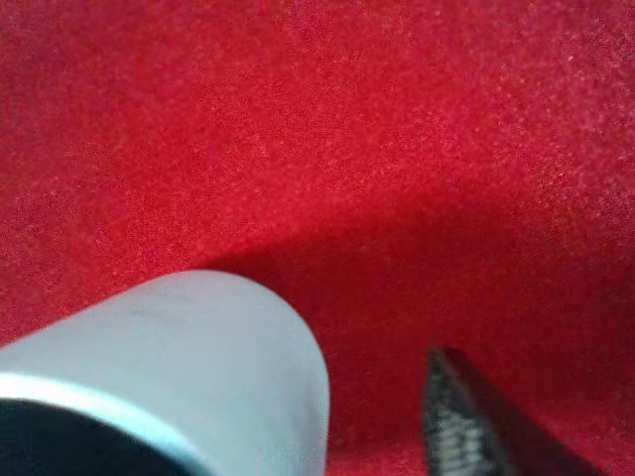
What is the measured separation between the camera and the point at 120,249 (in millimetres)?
180

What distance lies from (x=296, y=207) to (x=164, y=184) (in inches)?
1.56

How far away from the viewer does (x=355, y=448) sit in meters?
0.179

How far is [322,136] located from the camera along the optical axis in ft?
0.553

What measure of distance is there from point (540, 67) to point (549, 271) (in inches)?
2.15

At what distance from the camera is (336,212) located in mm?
171

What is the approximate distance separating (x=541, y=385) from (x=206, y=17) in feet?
0.457

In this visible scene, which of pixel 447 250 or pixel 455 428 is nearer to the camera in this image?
pixel 455 428

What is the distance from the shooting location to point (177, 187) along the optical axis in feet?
0.576

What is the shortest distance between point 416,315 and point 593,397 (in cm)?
5.3

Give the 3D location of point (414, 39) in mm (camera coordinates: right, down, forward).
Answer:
(27, -55, 162)

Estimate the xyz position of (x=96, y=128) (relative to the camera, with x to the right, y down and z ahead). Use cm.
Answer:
(-6.4, -3.3, 17.6)

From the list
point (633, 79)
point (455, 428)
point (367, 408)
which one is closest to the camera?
point (455, 428)

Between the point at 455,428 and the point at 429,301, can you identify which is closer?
the point at 455,428

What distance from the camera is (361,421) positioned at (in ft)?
0.583

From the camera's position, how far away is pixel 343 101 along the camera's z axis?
16.6 centimetres

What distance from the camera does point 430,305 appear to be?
17.1cm

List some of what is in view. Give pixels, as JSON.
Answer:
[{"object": "tumbler", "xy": [190, 367]}]
